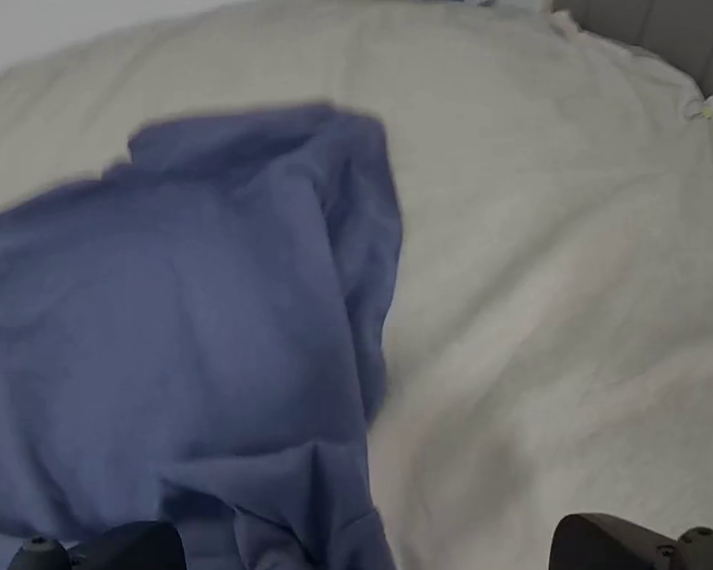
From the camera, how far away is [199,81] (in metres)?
0.401

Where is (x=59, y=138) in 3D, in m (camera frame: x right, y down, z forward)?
(-0.296, -0.154, 0.338)

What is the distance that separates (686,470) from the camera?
0.154 meters

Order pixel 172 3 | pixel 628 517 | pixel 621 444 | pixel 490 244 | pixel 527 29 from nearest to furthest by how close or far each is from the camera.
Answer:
pixel 628 517, pixel 621 444, pixel 490 244, pixel 527 29, pixel 172 3

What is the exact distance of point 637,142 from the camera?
13.10 inches

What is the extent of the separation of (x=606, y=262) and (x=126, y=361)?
27.5 cm

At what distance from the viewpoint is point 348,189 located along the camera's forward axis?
23.3 centimetres

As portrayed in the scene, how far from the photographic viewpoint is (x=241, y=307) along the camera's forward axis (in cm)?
18.9

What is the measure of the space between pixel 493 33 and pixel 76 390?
2.176 ft

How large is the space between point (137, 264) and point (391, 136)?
20.6cm

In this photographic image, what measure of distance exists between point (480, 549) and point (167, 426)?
0.141 m

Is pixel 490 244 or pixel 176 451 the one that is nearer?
pixel 176 451

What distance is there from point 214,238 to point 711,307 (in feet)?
1.026

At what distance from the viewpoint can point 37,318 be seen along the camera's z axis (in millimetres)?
190

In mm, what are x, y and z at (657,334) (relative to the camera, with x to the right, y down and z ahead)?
(174, 25, 201)

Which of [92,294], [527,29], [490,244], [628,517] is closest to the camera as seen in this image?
[628,517]

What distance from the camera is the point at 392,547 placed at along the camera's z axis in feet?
0.460

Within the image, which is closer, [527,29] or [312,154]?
[312,154]

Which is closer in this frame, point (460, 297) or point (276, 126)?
point (460, 297)

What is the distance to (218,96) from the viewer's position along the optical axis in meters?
0.369

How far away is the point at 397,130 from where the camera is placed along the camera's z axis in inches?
12.54

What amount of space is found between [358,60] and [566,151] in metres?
0.248

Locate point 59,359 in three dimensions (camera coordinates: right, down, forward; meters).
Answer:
(-0.152, 0.034, 0.177)
